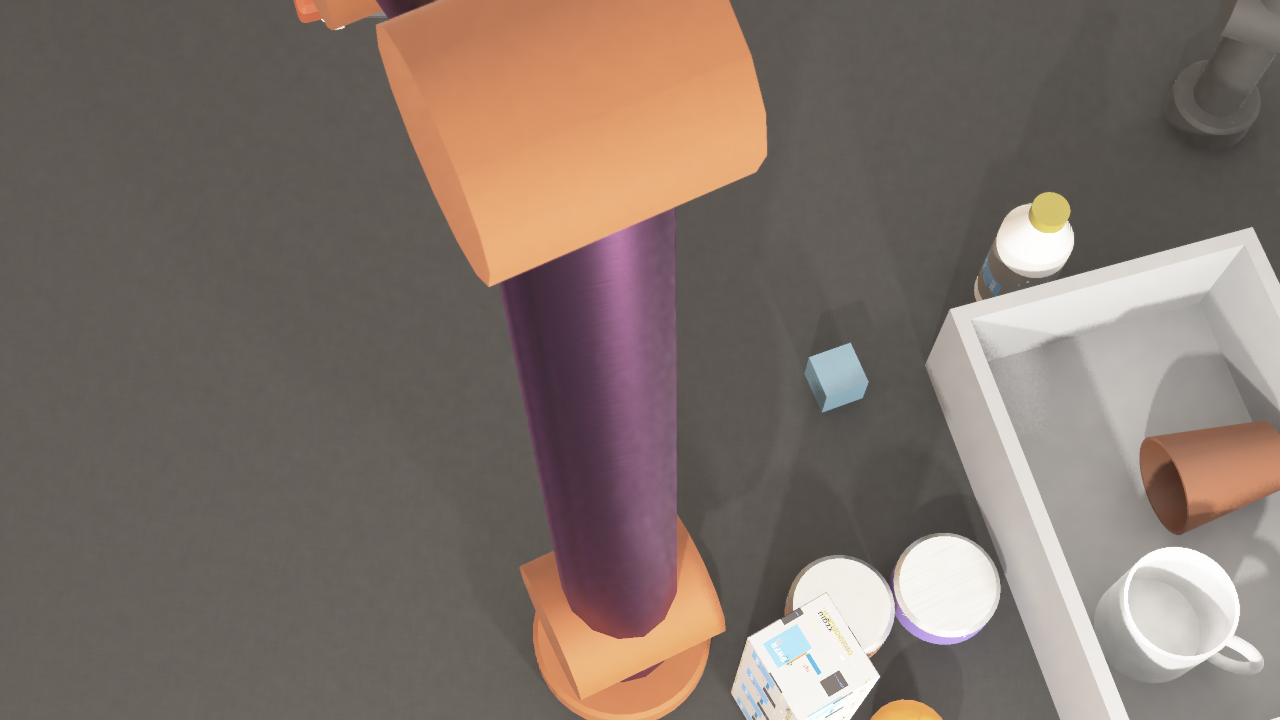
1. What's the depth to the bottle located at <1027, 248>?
about 1.35 m
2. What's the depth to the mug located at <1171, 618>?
about 1.36 m
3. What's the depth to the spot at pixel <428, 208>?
about 1.50 m
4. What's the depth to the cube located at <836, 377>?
about 1.41 m
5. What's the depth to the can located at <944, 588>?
about 1.34 m
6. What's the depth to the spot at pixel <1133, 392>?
about 1.44 m
